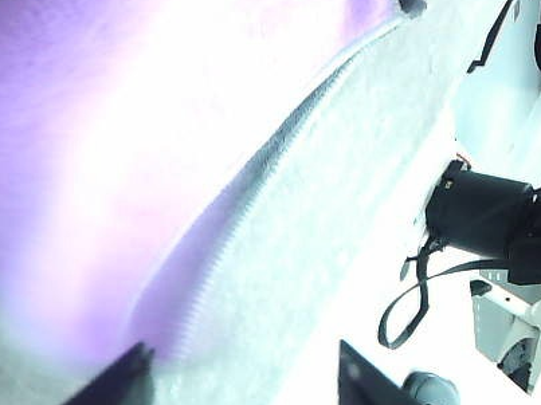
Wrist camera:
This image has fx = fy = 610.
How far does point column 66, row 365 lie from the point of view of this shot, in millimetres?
190 mm
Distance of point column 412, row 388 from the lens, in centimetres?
54.1 cm
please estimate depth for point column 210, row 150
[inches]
8.6 in
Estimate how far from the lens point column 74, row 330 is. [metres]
0.185 m
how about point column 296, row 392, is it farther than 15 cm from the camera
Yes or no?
yes
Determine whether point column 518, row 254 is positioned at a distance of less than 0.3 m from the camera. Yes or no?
no
